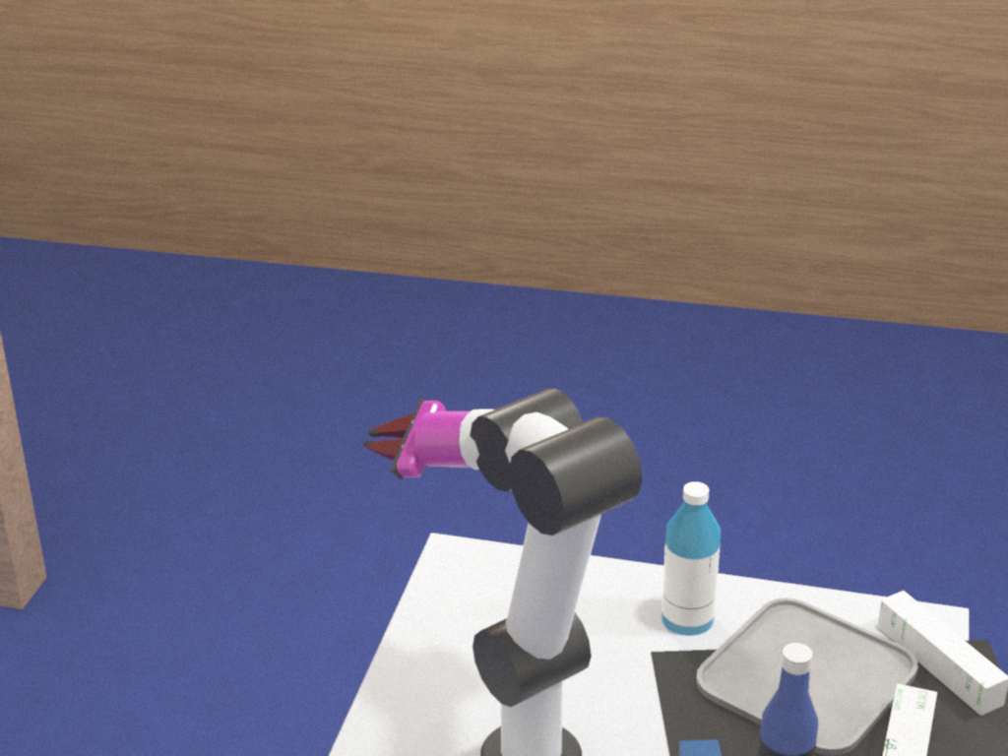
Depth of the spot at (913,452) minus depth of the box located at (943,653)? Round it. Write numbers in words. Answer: One hundred eighty-two centimetres
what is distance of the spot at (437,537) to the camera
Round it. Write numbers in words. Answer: Two hundred twenty-eight centimetres
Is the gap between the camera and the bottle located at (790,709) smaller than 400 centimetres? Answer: Yes
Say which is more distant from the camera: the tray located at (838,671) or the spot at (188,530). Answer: The spot at (188,530)
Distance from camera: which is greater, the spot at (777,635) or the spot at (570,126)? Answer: The spot at (570,126)
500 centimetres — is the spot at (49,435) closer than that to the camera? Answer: Yes
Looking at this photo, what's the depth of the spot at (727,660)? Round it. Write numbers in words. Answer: Two hundred six centimetres
